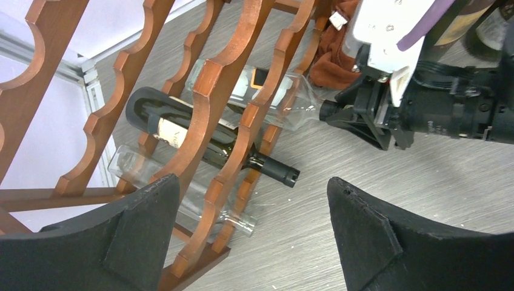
To line up with the wine bottle seen at x=457, y=27, the gripper must shift right.
To line up with the dark bottle seen at x=159, y=114, the gripper must shift left.
To line up with the brown cloth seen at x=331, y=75, the gripper must shift right.
To line up with the wine rack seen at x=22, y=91, the gripper must shift left.
The forward distance from the fingertips along the gripper's axis to the dark bottle seen at x=159, y=114 is 217 mm.
The range from the camera to the brown cloth is 407 mm.
